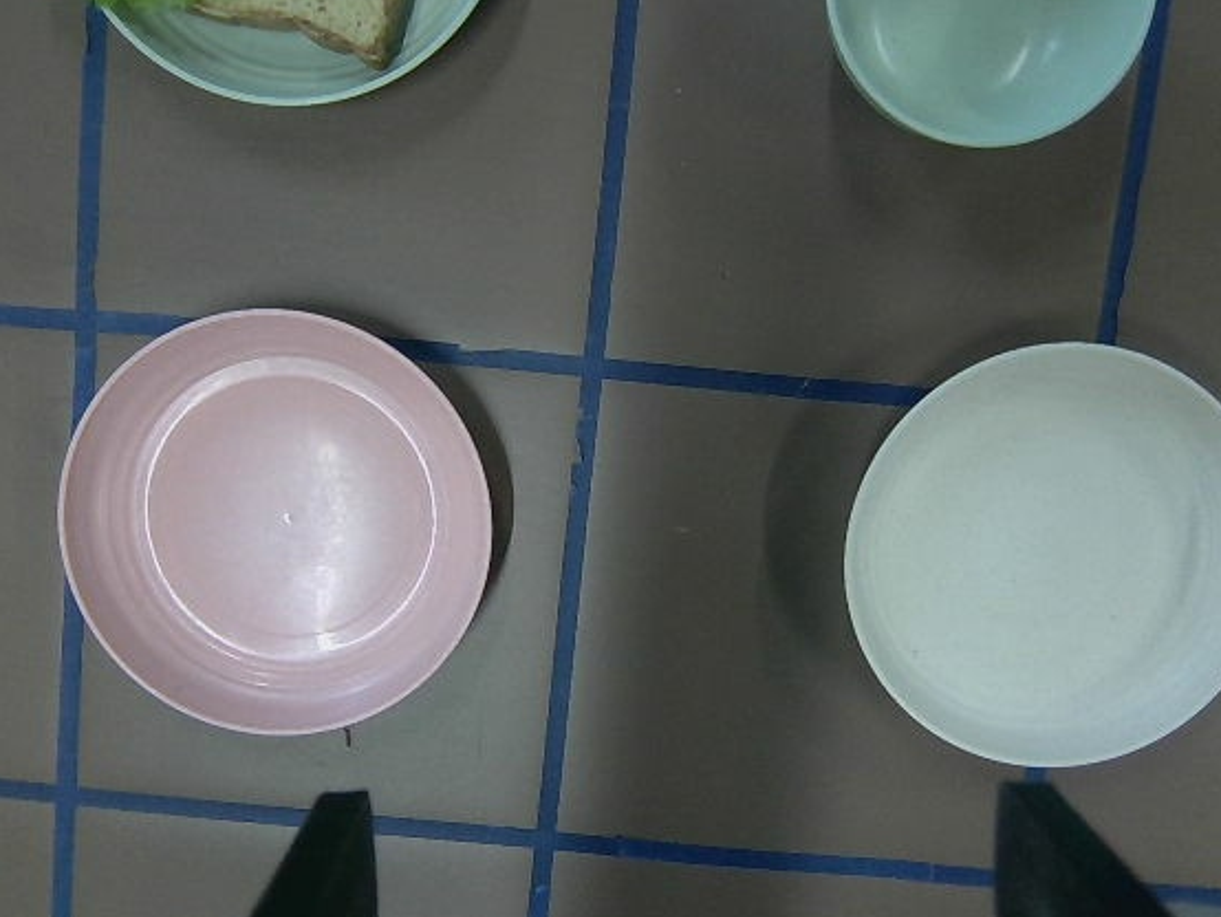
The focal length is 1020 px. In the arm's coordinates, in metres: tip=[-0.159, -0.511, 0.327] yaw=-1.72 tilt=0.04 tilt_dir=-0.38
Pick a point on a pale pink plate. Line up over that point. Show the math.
Pale pink plate: at (276, 521)
Spot straight below the gripper: (623, 509)
Gap right in the image ≈ -0.171 m
Gap up in the image ≈ -0.002 m
Image right, in the arm's axes = (cos(yaw), sin(yaw)) = (cos(-1.72), sin(-1.72)) = (-0.149, -0.989)
Image up, in the arm's axes = (-sin(yaw), cos(yaw)) = (0.989, -0.149)
Move = gap right × image right + gap up × image up = -0.171 × (-0.149, -0.989) + (-0.002) × (0.989, -0.149) = (0.024, 0.169) m
Goal = tip + move = (-0.159, -0.511) + (0.024, 0.169) = (-0.135, -0.342) m
Length of the move = √(0.024² + 0.169²) = 0.171 m
Lined up before moving (within 0.02 m)? 0.171 ≥ 0.02, so no
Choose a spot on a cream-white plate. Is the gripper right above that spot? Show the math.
Cream-white plate: at (1061, 552)
Spot straight below the gripper: (623, 509)
Gap right in the image ≈ 0.211 m
Gap up in the image ≈ -0.025 m
Image right, in the arm's axes = (cos(yaw), sin(yaw)) = (cos(-1.72), sin(-1.72)) = (-0.149, -0.989)
Image up, in the arm's axes = (-sin(yaw), cos(yaw)) = (0.989, -0.149)
Move = gap right × image right + gap up × image up = 0.211 × (-0.149, -0.989) + (-0.025) × (0.989, -0.149) = (-0.056, -0.205) m
Goal = tip + move = (-0.159, -0.511) + (-0.056, -0.205) = (-0.215, -0.716) m
Length of the move = √((-0.056)² + (-0.205)²) = 0.213 m
Lined up (within 0.02 m)? 0.213 ≥ 0.02, so no
